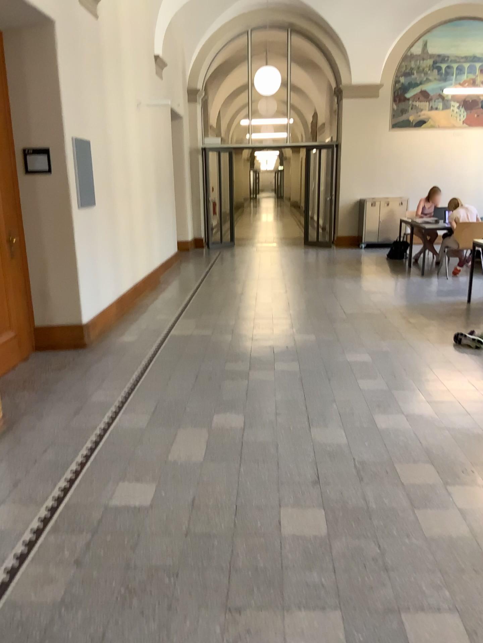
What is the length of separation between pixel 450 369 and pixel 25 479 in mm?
3099

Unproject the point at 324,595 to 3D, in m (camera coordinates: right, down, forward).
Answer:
(0.30, 1.02, 1.93)

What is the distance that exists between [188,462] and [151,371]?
146cm

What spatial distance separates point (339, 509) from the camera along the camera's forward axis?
2.43m

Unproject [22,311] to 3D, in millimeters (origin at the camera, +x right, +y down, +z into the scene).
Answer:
(-1824, -25, 4488)

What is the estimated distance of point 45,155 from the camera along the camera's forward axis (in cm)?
445

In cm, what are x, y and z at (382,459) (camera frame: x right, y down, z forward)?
(75, 77, 285)

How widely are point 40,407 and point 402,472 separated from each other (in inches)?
92.4

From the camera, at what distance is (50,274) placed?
4.67 metres

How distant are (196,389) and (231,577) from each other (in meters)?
1.92

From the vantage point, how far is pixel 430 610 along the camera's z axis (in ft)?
6.08

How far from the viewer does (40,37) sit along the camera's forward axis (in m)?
4.20

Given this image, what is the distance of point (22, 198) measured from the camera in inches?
177

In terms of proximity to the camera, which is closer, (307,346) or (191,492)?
(191,492)

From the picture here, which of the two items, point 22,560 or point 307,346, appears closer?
point 22,560

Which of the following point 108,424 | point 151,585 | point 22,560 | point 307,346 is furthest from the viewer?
point 307,346

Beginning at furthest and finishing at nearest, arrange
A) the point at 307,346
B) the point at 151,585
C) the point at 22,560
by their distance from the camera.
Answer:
the point at 307,346, the point at 22,560, the point at 151,585

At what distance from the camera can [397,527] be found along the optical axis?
2.29m

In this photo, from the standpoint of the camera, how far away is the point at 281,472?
9.02 feet

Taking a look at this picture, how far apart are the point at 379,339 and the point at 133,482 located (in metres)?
2.89

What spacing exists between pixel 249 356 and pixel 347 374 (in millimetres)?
868

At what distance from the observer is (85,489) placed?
8.57 feet
